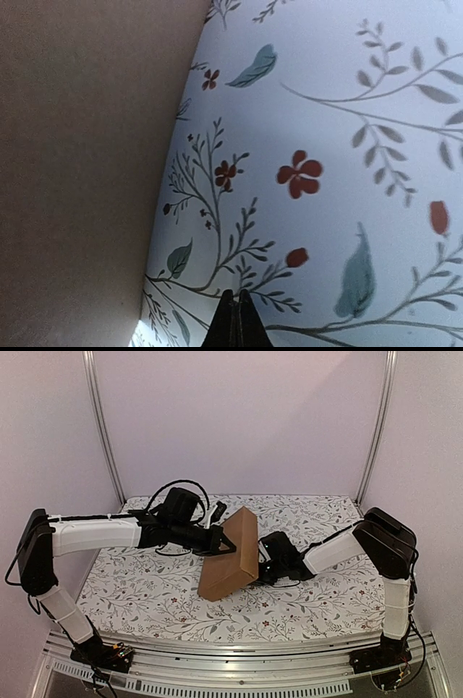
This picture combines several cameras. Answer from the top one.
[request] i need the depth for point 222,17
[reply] Depth: 0.115 metres.
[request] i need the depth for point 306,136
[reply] Depth: 0.082 metres.
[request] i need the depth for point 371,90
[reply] Depth: 0.066 metres.
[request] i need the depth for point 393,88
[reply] Depth: 0.061 metres.
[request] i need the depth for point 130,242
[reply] Depth: 0.128 metres.
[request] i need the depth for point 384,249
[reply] Depth: 0.061 metres.
